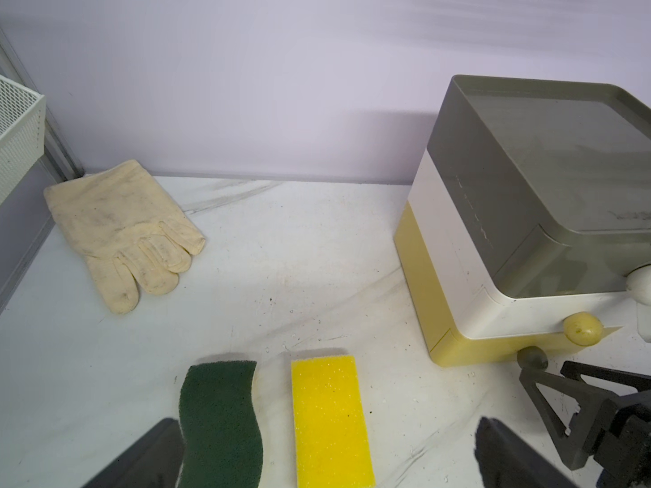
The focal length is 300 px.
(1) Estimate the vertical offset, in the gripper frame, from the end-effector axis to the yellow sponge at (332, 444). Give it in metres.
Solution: Down 0.179 metres
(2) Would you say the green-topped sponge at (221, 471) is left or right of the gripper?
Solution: Left
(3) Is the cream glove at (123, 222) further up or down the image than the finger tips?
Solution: Up
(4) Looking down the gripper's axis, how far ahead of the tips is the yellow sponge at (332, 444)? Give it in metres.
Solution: About 0.117 metres
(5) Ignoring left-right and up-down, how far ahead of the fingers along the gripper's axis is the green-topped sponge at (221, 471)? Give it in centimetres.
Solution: About 9.3 centimetres
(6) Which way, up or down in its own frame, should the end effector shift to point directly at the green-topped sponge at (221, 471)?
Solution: Down
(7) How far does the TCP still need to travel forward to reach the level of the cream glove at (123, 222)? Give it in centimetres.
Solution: About 33.3 centimetres
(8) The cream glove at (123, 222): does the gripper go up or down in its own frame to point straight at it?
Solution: Down
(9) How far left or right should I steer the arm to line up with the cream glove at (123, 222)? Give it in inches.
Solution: Left 11.3 inches
